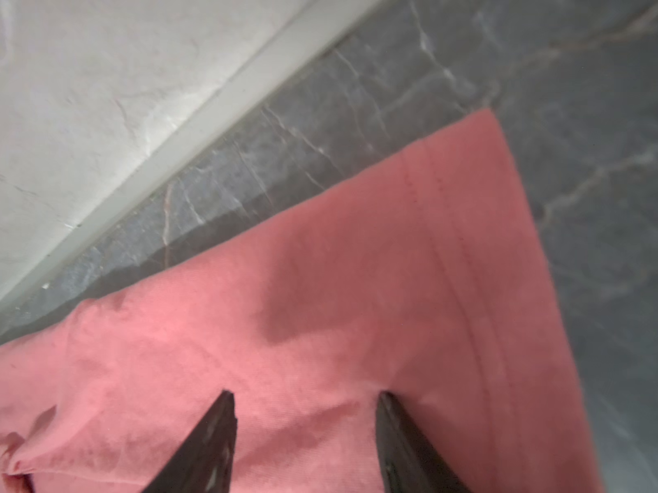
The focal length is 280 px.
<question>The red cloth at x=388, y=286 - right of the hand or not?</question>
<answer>yes</answer>
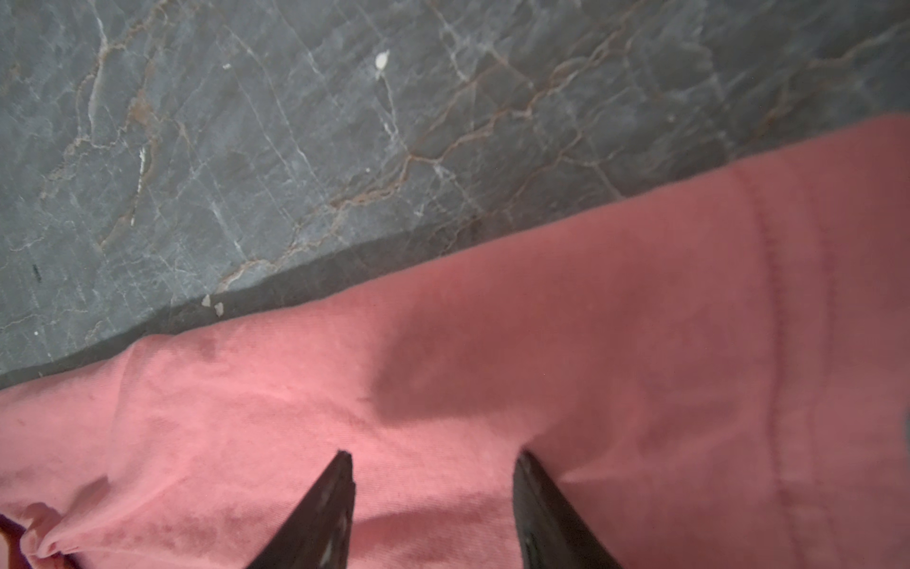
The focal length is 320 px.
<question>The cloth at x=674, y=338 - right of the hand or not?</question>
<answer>yes</answer>
